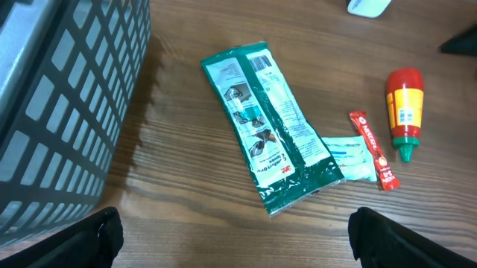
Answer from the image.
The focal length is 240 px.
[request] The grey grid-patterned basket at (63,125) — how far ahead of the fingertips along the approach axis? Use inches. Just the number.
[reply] 4.1
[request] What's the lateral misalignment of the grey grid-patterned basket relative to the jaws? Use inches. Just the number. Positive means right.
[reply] -5.6
